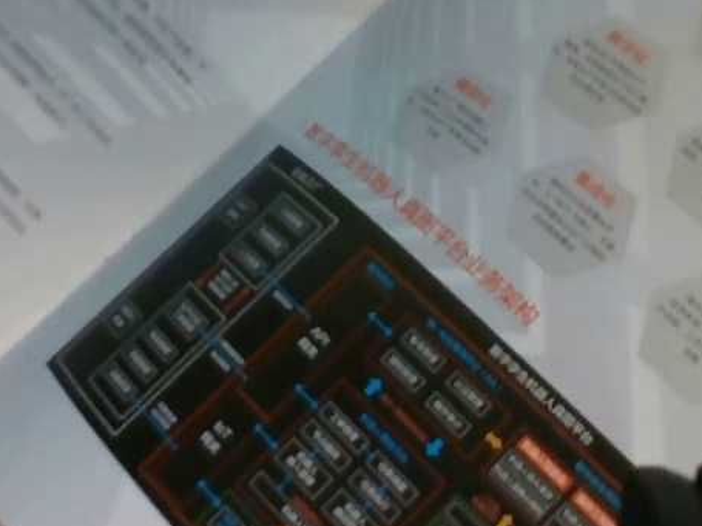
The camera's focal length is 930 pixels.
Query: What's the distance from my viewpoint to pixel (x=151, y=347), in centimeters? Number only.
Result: 26.4
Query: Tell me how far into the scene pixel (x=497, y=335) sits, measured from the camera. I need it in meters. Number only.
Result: 0.253
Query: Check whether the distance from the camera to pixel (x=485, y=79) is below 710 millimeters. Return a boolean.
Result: True
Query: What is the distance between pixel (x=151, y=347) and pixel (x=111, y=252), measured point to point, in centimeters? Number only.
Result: 3.7
